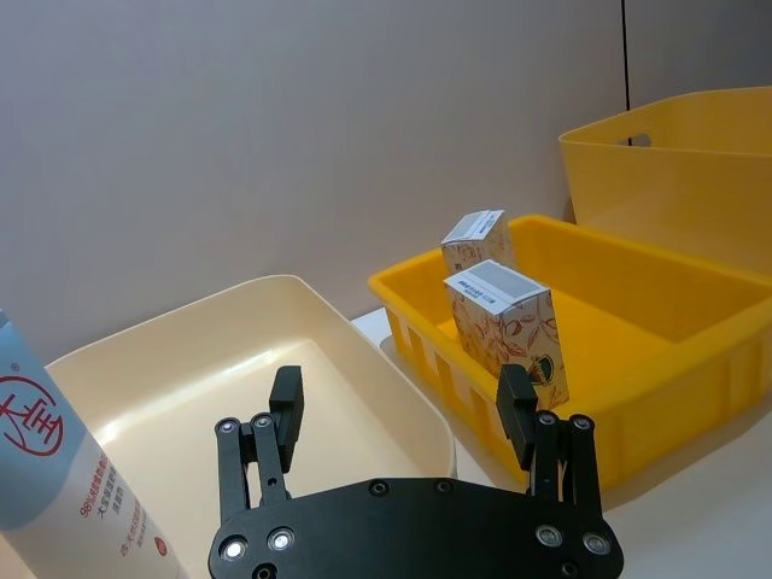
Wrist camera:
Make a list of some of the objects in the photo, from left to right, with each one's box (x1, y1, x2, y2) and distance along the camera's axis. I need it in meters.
1. cream plastic tray: [48, 276, 455, 578], 0.442 m
2. shallow yellow plastic bin: [369, 216, 772, 489], 0.334 m
3. patterned cardboard box: [441, 210, 515, 275], 0.345 m
4. patterned cardboard box: [445, 259, 568, 409], 0.248 m
5. shallow yellow plastic bin: [560, 87, 772, 275], 0.364 m

